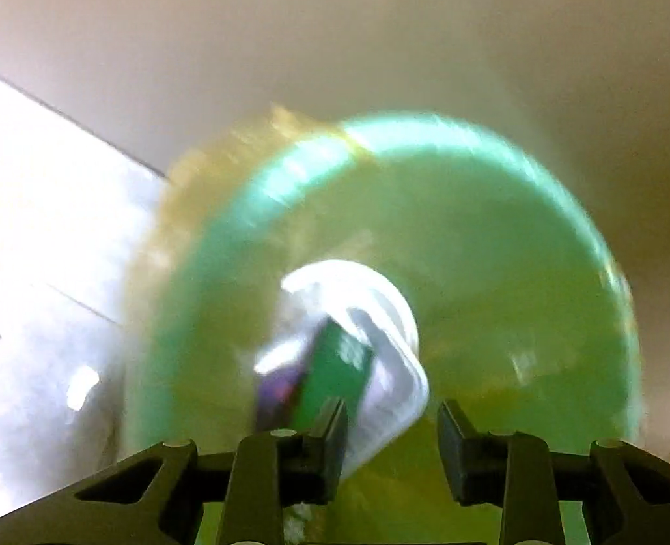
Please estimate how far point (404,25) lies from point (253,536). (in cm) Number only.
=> 20.8
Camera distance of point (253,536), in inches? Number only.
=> 2.5
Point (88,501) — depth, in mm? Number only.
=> 68
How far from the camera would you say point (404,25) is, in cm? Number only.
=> 20.1
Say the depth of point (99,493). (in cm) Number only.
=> 7.5
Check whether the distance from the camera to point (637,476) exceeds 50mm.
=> yes
